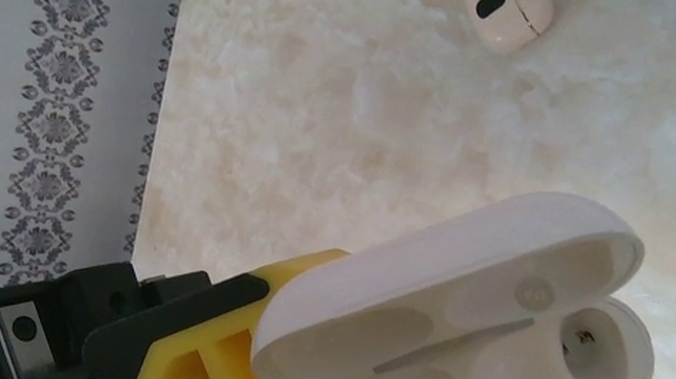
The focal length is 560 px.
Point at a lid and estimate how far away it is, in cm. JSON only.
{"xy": [522, 260], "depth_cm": 7.5}
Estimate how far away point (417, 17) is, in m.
0.382
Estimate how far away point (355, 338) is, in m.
0.086
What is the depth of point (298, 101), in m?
0.449
